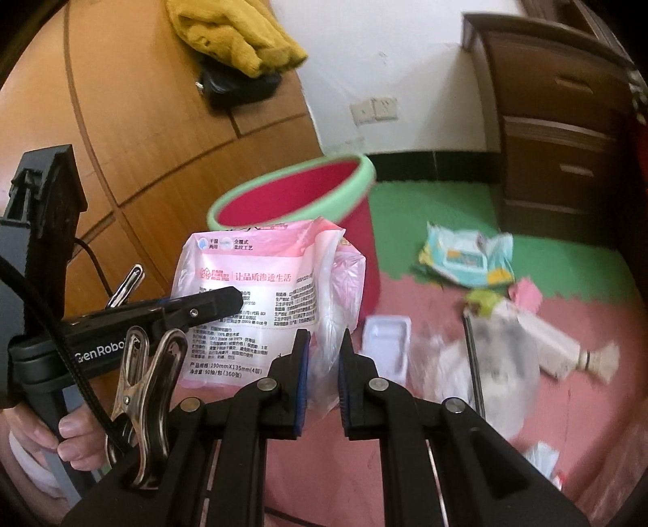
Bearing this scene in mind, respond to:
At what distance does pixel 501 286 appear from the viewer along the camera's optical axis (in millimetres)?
378

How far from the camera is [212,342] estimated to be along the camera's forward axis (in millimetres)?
141

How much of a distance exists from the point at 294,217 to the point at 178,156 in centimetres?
44.7

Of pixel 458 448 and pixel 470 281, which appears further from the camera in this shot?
pixel 470 281

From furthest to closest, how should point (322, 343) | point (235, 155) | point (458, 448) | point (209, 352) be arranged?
point (235, 155) → point (209, 352) → point (322, 343) → point (458, 448)

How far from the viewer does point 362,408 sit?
7.0cm

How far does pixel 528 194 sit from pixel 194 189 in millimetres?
793

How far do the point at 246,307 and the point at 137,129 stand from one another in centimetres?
53.7

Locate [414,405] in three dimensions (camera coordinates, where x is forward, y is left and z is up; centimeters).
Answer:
(6.5, -2.8, -4.1)

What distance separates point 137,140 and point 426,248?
2.177 ft

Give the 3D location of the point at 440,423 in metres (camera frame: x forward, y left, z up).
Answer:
(0.061, -0.036, -0.047)

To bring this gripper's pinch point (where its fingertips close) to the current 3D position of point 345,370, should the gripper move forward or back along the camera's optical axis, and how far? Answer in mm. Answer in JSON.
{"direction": "back", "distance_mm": 42}

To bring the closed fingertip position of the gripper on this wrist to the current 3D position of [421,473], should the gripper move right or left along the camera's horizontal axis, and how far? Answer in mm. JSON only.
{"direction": "right", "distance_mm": 21}

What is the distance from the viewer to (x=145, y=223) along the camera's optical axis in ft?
1.430

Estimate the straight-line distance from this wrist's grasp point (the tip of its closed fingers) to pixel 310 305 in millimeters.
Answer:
23

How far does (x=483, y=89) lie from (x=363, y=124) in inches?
19.33

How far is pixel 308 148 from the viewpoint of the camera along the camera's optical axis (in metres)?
0.894

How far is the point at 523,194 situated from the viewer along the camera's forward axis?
41.2 cm

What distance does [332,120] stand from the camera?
0.870m

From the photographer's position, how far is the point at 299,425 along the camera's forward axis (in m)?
0.064

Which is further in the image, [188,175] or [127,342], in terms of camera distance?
[188,175]

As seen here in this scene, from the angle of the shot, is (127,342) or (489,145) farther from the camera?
(489,145)

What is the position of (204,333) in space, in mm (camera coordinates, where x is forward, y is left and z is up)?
(143, 77, -39)

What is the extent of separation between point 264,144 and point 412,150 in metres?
0.531

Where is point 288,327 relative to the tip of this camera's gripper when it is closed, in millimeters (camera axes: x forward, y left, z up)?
(18, 23, 3)

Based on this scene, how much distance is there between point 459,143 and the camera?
700mm

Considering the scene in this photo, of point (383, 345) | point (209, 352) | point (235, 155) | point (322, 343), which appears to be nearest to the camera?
point (322, 343)
